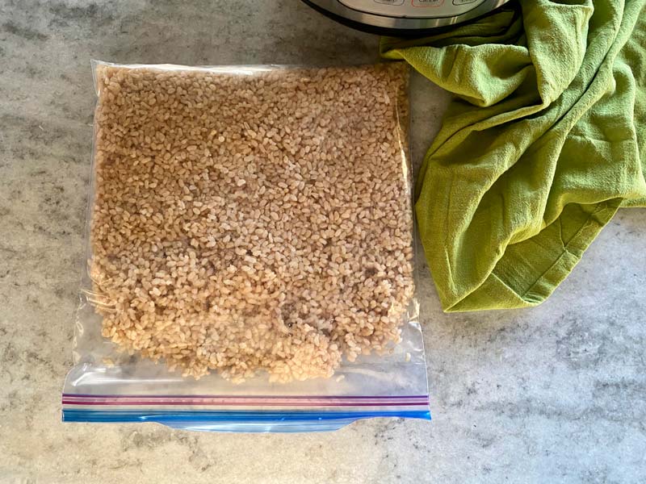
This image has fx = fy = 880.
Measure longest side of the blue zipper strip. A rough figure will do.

269 mm.

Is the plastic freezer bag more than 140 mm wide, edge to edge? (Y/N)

Y.

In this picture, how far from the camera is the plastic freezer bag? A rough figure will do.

642 mm.

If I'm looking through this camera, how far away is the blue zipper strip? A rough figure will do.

643 mm.

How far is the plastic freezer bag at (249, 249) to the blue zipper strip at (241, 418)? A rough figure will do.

124 mm.

